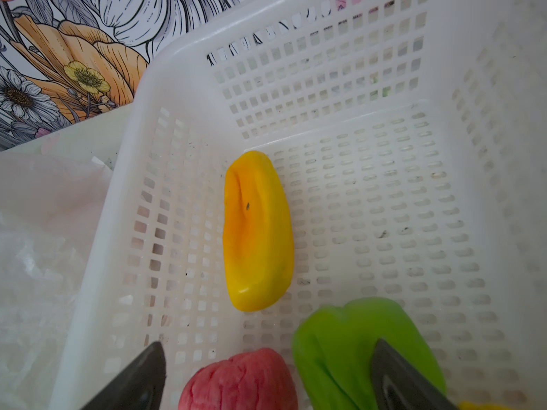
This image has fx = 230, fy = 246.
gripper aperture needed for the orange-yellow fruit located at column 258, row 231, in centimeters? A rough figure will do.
5cm
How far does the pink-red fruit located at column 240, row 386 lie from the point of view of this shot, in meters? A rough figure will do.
0.12m
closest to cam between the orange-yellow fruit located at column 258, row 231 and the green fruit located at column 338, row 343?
the green fruit
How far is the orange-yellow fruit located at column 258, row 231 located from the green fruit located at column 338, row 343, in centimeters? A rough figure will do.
8cm
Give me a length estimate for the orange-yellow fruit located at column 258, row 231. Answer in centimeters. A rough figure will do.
11cm
